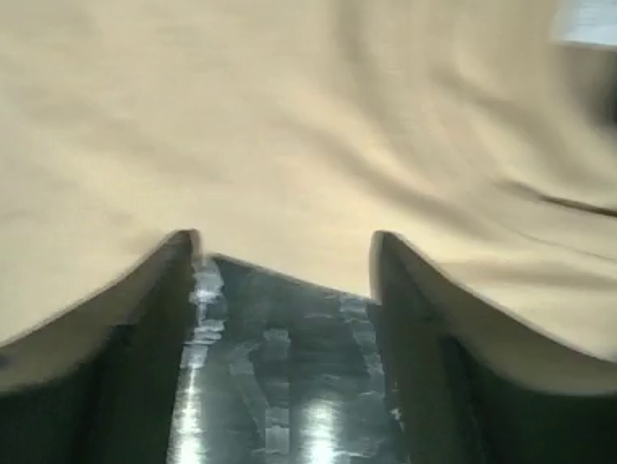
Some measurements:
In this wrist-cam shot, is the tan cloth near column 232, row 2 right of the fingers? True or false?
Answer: false
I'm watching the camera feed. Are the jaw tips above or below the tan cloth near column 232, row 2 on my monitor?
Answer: below
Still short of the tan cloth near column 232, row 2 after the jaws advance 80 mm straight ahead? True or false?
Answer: true
